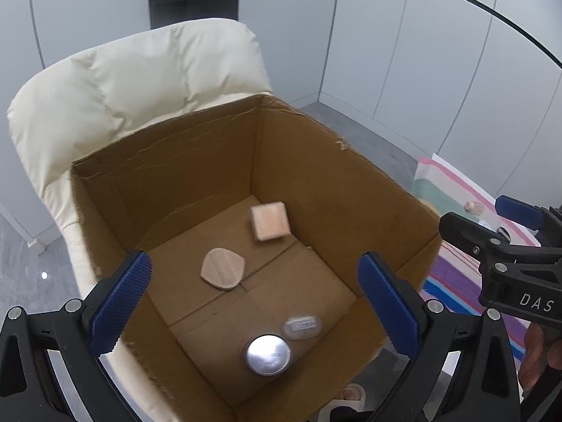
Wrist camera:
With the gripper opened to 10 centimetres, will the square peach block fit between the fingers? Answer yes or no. Yes
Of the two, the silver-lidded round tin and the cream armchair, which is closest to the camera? The silver-lidded round tin
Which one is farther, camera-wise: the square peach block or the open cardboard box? The square peach block
